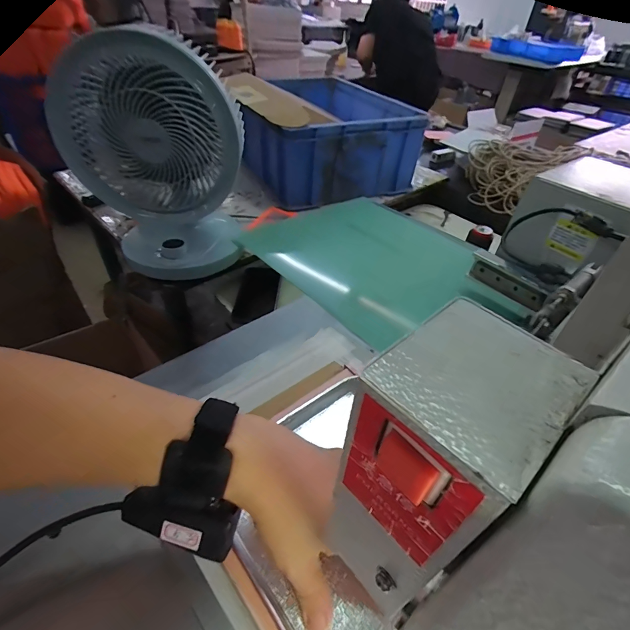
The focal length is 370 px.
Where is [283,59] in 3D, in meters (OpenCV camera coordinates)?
(-0.118, -0.975, 1.414)

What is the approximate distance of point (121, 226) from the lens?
0.70 metres

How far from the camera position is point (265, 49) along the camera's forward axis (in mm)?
1299

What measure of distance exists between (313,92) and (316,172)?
16.87 inches

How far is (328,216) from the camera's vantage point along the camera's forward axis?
68.7 cm

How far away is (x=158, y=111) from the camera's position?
48.3 cm

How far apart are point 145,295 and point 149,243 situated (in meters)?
0.43

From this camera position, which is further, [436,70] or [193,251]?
[436,70]

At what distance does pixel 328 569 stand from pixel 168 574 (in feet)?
0.62

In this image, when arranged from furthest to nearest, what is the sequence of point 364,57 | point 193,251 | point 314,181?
point 364,57, point 314,181, point 193,251

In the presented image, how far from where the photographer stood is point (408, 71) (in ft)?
6.13

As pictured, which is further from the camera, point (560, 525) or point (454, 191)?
point (454, 191)

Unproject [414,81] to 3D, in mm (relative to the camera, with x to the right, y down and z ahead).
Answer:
(499, -1176, 1870)

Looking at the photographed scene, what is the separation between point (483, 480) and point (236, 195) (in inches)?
32.65

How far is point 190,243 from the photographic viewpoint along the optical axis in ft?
1.86

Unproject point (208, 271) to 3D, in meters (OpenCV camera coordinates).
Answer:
(-0.170, -0.070, 0.594)

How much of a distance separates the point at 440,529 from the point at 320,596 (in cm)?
18.8

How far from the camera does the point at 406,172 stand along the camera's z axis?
0.84m

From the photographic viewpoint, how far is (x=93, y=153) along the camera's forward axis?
1.772 ft

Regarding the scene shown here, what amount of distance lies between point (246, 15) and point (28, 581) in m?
1.44

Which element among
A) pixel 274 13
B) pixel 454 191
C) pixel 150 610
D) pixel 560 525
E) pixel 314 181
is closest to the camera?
pixel 560 525

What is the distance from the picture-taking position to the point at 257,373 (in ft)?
1.30

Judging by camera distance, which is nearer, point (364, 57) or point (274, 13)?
point (274, 13)
